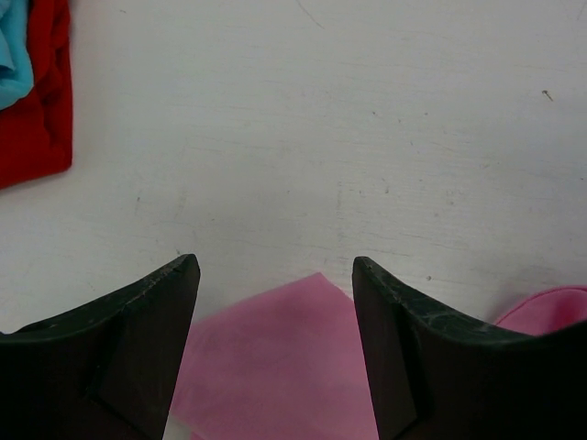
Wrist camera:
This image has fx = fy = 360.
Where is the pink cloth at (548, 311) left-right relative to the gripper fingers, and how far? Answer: Right: 15.6cm
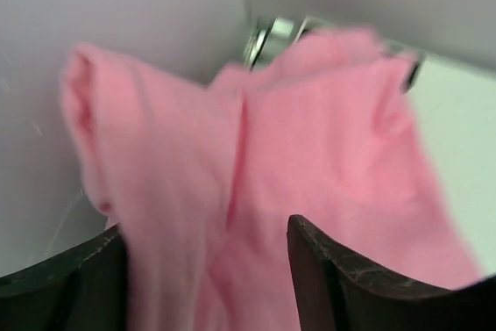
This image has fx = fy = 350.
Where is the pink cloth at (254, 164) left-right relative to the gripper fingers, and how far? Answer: Right: 2.0cm
